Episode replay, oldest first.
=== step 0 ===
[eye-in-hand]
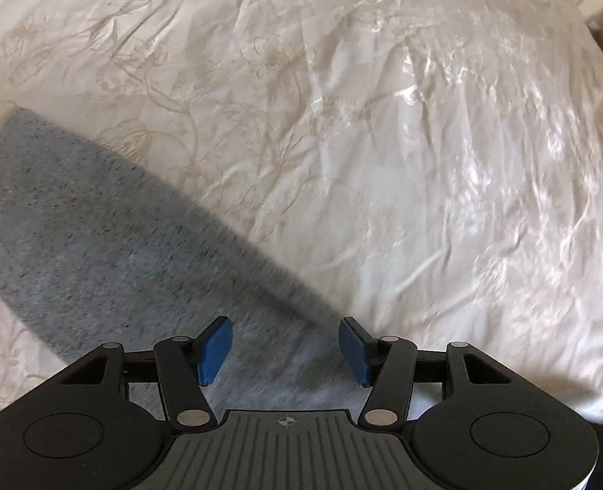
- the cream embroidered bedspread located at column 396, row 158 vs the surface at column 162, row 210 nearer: The surface at column 162, row 210
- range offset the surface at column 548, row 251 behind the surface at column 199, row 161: 7.0 cm
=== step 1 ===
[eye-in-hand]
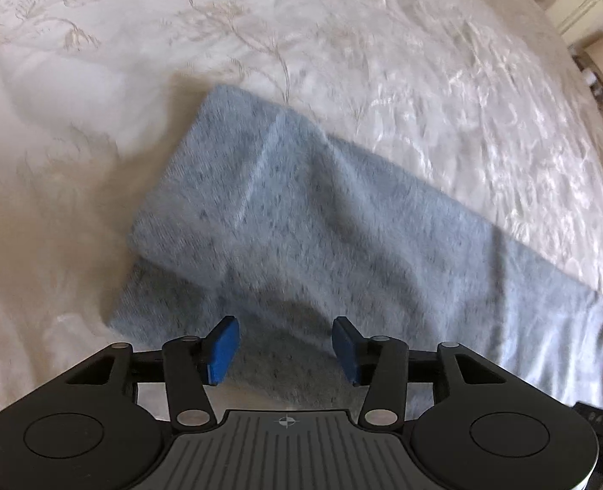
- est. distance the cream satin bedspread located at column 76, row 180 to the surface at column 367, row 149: 21.1 cm
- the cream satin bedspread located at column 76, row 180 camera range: 15.5 cm
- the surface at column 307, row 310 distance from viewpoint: 17.8 cm
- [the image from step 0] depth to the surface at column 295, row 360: 20.3 cm
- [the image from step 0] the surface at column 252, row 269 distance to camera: 21.2 cm
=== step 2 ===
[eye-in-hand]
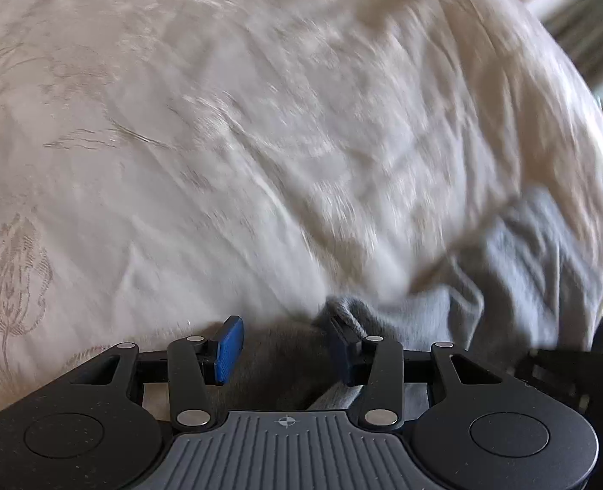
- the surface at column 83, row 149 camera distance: 14.3 cm
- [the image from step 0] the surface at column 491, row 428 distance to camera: 5.1 cm
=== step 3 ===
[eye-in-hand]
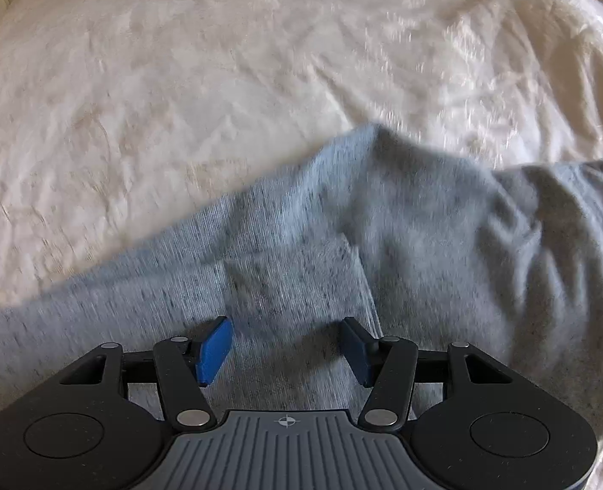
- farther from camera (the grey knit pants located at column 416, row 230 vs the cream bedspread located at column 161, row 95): The cream bedspread
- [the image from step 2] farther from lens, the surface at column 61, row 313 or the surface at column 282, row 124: The surface at column 282, row 124
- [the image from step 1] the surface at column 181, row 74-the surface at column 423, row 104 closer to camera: The surface at column 181, row 74
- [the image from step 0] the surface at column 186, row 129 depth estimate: 22.4 cm
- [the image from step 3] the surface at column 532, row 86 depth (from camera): 21.3 cm
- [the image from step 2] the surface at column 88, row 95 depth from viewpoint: 15.0 cm
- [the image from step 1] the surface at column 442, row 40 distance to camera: 37.2 cm
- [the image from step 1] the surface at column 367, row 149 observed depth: 24.2 cm
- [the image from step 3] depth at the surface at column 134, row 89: 22.8 cm
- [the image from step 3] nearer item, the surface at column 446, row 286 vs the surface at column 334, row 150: The surface at column 446, row 286
